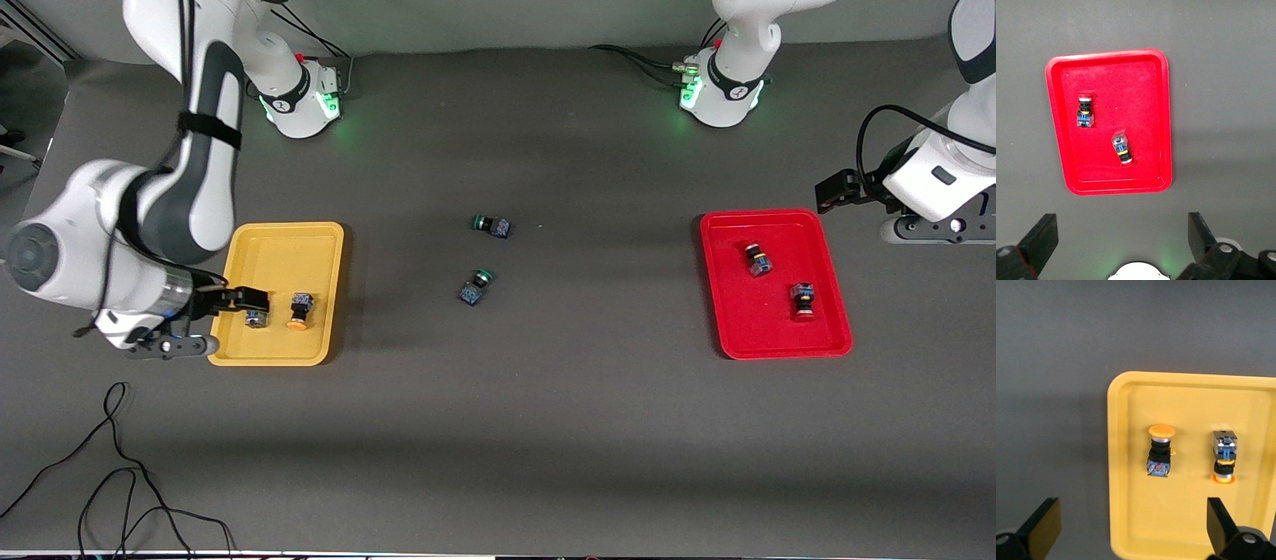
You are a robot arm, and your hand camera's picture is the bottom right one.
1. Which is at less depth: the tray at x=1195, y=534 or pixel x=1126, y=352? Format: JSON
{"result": "pixel x=1126, y=352"}
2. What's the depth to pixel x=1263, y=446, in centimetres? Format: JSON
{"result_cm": 38.7}
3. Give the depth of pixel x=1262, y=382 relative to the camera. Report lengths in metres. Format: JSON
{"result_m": 0.339}
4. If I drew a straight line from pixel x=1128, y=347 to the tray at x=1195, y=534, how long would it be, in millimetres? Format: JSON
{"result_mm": 347}
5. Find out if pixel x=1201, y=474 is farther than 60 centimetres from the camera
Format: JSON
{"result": false}
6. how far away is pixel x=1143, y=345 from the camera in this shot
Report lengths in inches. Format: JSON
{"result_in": 14.5}
